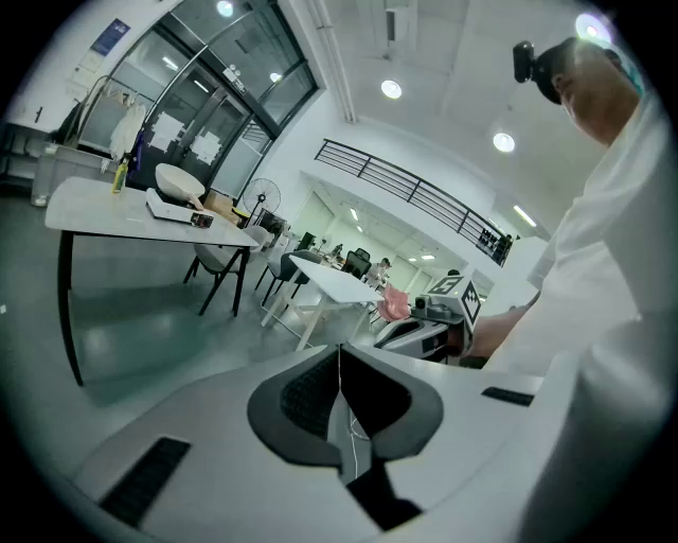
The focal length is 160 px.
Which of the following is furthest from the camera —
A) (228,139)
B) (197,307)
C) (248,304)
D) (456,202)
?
(456,202)

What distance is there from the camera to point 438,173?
317.8 centimetres

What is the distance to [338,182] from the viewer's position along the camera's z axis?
3922 millimetres

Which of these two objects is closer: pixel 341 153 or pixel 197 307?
pixel 197 307

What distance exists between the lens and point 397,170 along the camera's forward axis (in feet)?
11.42

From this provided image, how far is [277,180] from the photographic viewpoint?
3.61m

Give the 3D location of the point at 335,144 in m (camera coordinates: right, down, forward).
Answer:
(-0.111, -3.546, 3.865)

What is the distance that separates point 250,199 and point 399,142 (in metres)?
3.92

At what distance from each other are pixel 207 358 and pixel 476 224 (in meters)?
4.97

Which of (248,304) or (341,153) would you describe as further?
(341,153)

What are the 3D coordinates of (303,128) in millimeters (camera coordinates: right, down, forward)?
(-882, -3484, 3152)

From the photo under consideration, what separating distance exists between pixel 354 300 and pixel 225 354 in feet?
3.29

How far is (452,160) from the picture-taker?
302.5 cm

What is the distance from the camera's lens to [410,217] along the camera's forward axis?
11.513 ft

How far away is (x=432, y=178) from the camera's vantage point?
323.2cm

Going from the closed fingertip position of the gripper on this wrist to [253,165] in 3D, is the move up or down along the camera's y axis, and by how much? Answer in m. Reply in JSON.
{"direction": "up", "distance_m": 2.498}

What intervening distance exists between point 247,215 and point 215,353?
10.608ft

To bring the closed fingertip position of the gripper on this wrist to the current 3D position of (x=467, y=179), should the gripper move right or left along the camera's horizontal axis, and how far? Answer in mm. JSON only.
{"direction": "right", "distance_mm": 3112}

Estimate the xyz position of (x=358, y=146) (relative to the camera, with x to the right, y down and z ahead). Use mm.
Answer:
(526, -3334, 3704)

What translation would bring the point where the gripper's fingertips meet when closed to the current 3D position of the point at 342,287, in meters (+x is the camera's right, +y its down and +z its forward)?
(0.020, 0.096, 1.176)

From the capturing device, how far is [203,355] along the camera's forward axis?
0.77m

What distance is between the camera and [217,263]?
1.06 metres

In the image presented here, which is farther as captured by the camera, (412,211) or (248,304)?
(412,211)

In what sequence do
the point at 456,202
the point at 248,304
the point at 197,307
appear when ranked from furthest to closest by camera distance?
1. the point at 456,202
2. the point at 248,304
3. the point at 197,307

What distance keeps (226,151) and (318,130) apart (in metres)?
2.52

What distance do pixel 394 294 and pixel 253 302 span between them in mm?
2727

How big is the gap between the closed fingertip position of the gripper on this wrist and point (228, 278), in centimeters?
211.2
